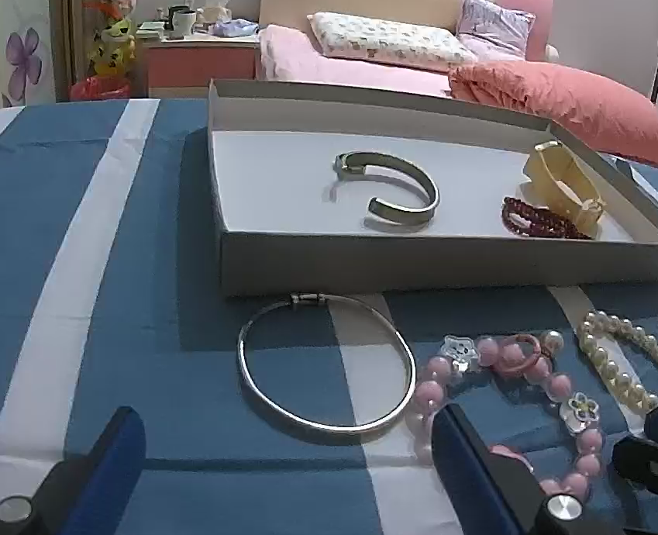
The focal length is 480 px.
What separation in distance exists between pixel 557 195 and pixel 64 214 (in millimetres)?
318

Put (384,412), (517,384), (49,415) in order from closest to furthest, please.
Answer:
1. (49,415)
2. (384,412)
3. (517,384)

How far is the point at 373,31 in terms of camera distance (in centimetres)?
175.8

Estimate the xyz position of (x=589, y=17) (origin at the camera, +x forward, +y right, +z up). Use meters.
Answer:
(2.167, 1.519, 1.444)

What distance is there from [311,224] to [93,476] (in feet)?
0.638

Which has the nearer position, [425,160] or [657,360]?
[657,360]

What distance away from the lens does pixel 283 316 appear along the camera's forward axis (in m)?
0.201

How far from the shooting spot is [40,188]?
25.2 cm

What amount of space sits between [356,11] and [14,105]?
1.485 m

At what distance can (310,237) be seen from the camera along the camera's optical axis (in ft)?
0.628

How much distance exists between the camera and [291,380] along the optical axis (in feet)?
0.577

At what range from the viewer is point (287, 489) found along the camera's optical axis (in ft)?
0.461

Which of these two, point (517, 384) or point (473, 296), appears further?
point (473, 296)

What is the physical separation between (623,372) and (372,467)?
0.139 meters

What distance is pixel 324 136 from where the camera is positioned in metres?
0.355

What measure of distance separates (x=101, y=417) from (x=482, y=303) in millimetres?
181

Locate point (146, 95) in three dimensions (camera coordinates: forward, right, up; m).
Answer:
(1.834, -0.760, 0.743)

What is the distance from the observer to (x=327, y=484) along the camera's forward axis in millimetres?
144

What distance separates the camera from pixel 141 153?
0.986 feet

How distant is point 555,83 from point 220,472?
4.548ft

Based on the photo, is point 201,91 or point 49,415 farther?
point 201,91

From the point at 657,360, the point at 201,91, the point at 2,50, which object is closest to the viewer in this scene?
the point at 657,360

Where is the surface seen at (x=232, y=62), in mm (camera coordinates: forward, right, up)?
(1747, -371, 820)
